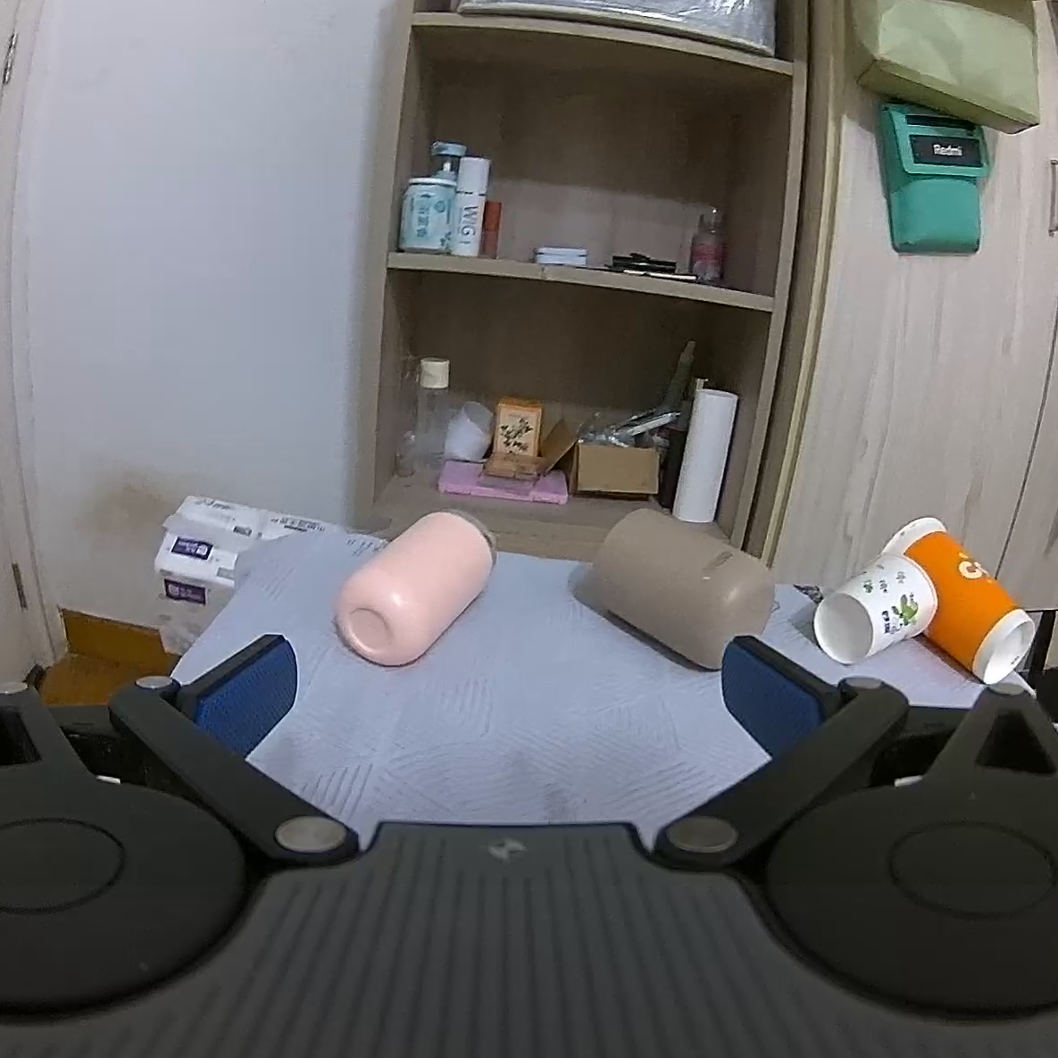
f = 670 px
Prompt: If a vertical crop line were drawn between the orange cup at pixel <977, 626> and the pink cup at pixel <396, 605>, which side, left or right, should you keep to retain the orange cup at pixel <977, 626>?
Response: right

Prompt: If the pink cup at pixel <396, 605> were pushed toward the left edge of the photo, would it get horizontally farther from the orange cup at pixel <977, 626>?
Response: yes

